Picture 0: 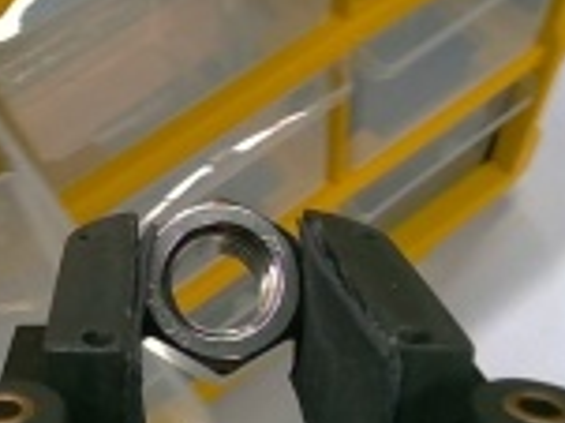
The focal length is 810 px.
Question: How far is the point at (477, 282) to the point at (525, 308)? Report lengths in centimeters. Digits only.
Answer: 2.7

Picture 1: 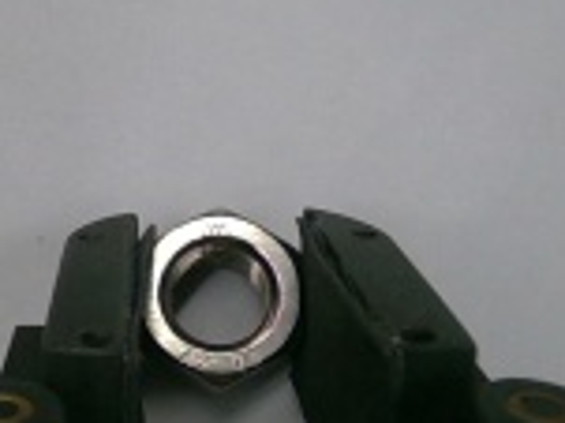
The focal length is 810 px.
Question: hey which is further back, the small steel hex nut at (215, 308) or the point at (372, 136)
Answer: point at (372, 136)

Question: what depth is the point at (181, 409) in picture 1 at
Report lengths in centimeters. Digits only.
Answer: 10.3

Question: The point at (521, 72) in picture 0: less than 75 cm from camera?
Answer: Yes

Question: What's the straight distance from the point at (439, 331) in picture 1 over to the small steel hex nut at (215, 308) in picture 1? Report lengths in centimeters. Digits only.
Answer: 3.4

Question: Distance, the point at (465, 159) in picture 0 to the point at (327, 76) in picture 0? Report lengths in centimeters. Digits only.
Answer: 18.8

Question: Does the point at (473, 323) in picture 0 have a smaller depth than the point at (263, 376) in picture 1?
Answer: No

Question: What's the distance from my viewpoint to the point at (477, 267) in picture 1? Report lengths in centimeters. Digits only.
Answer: 11.8

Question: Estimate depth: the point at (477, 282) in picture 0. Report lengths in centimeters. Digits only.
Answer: 46.3

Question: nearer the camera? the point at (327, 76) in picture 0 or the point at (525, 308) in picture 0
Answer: point at (327, 76) in picture 0

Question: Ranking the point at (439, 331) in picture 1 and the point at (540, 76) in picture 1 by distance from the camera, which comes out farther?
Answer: point at (540, 76) in picture 1

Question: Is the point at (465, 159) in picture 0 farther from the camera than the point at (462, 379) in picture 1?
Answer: Yes

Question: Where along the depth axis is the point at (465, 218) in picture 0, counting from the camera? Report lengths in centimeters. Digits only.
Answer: 46.8

